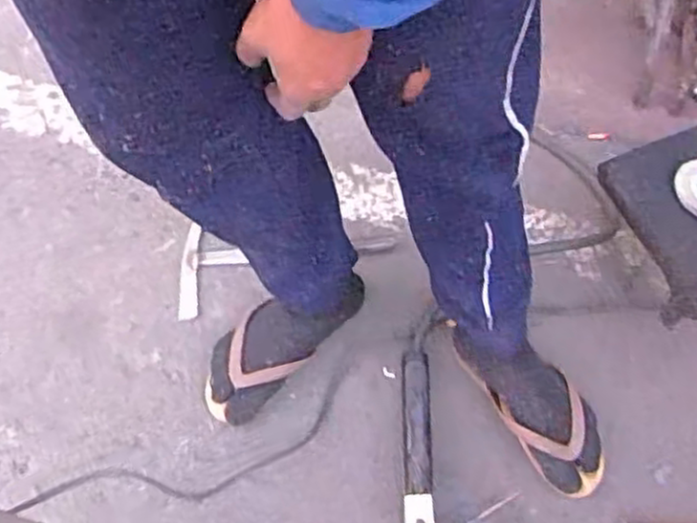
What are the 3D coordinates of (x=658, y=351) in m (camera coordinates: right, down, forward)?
(0.378, 0.110, 0.917)

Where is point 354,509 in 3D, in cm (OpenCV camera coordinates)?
(0.6, 27.4, 83.5)

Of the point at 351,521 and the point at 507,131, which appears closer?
the point at 507,131

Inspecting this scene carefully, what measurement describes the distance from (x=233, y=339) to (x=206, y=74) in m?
0.47

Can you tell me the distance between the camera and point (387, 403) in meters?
0.90

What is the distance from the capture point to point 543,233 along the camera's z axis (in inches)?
40.82

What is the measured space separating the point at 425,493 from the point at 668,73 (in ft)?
2.54

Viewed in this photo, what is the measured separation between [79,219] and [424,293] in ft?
1.61

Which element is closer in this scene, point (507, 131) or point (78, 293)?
point (507, 131)

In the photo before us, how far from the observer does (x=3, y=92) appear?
1.13 m

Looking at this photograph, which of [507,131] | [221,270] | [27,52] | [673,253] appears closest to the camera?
[507,131]

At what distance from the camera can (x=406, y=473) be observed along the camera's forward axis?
0.84m

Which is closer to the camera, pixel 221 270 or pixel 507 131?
pixel 507 131

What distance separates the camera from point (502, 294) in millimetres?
776

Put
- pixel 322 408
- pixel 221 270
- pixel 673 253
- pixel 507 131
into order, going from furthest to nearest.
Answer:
pixel 221 270
pixel 322 408
pixel 673 253
pixel 507 131

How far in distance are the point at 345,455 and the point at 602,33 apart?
814 millimetres

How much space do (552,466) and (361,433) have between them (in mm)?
218

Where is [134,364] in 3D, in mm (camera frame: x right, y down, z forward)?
(-268, 130, 959)

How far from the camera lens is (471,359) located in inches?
35.71

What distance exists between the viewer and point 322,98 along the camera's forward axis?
549mm

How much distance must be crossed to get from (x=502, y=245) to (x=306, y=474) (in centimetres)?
35.3

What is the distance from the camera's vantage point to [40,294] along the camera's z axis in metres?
1.03

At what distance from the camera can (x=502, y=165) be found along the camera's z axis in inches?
25.61
